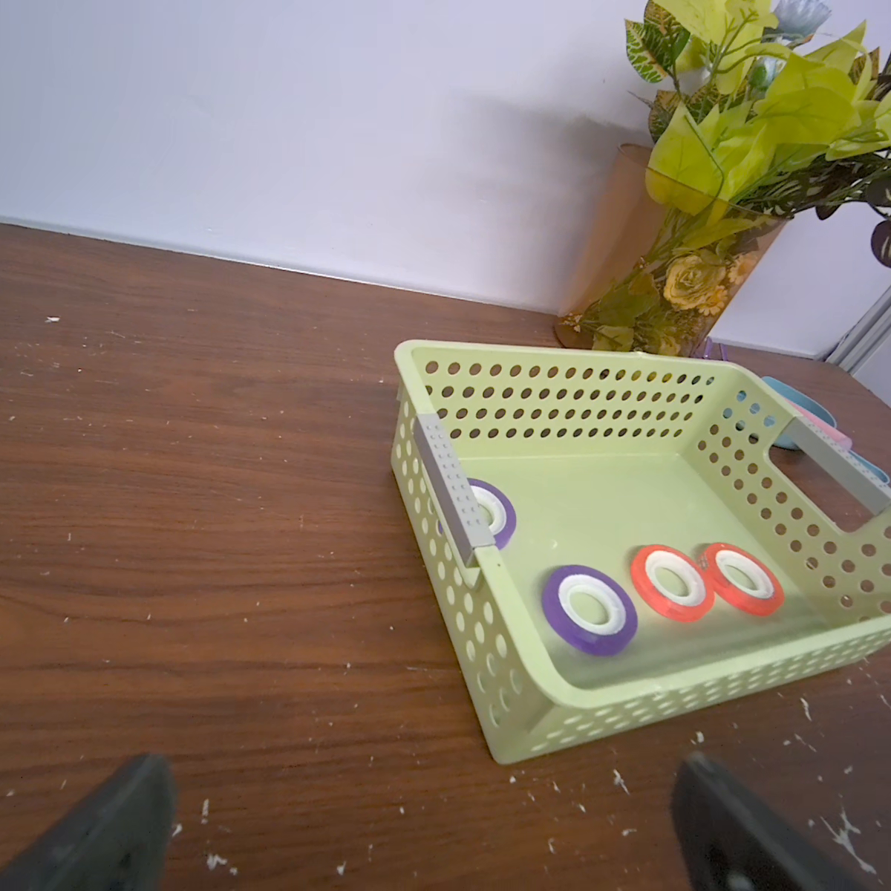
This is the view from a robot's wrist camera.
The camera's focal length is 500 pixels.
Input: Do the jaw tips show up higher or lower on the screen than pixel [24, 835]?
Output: higher
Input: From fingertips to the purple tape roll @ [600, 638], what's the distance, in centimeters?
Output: 20.7 cm
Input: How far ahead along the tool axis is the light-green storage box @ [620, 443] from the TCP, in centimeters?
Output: 32.2 cm
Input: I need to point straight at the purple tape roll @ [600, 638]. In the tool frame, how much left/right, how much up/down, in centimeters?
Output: 9.6 cm to the right, 10.9 cm down
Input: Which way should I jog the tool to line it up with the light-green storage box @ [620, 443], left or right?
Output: right
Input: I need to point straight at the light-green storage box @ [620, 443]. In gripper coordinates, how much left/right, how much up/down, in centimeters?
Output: 16.2 cm to the right, 7.3 cm down
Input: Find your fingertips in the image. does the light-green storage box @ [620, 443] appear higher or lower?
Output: higher
